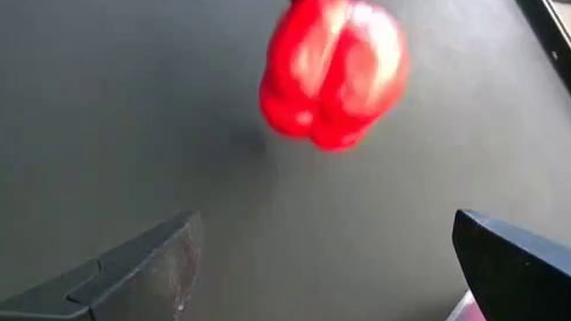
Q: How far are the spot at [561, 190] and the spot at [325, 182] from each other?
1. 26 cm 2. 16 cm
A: 1.
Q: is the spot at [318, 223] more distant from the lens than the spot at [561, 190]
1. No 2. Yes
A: 1.
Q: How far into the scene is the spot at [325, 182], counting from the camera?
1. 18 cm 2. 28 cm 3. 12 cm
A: 2.
